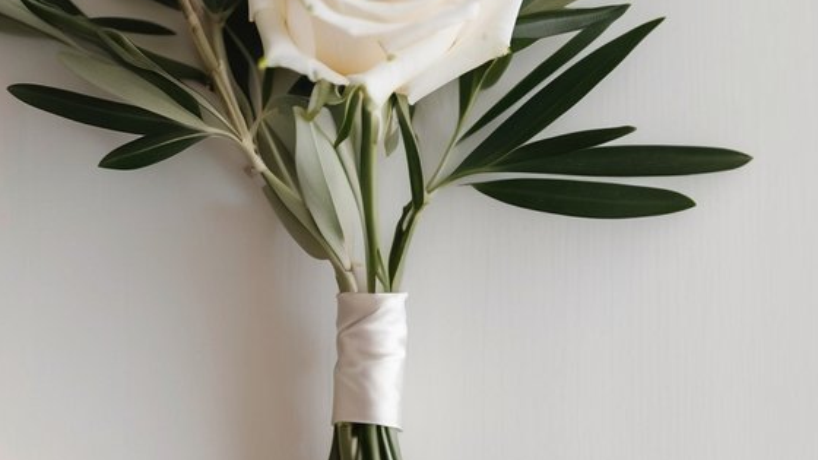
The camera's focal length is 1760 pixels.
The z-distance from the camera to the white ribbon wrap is 362 mm.
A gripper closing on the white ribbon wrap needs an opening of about 14 mm.
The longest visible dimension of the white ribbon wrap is 27 mm.
